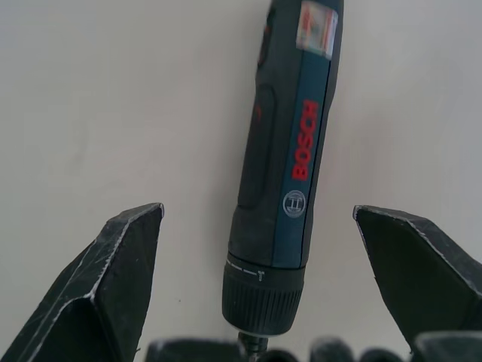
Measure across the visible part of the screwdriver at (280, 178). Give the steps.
Actual size ≈ 3.1 cm
Edges: (242, 172), (316, 184)
Size in the image = √((316 − 242)² + (184 − 172)²) = 75 px
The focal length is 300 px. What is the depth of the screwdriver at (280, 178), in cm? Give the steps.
Depth = focal length × actual size ÷ size in the image = 300 × 3.1 ÷ 75 = 12.4 cm
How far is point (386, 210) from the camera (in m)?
0.093
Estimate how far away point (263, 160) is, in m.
0.118
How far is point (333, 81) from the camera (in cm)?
12.3
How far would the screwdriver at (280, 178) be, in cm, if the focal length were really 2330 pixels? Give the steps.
Depth = focal length × actual size ÷ size in the image = 2330 × 3.1 ÷ 75 = 96.3 cm
